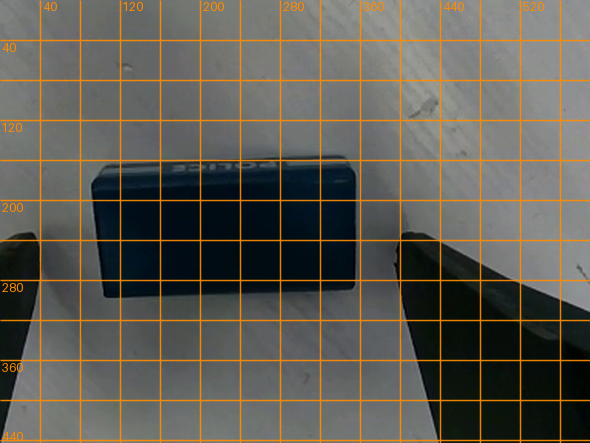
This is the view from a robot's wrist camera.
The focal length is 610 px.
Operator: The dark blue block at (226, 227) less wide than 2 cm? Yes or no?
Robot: No
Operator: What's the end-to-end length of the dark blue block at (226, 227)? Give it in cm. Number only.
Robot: 5.8
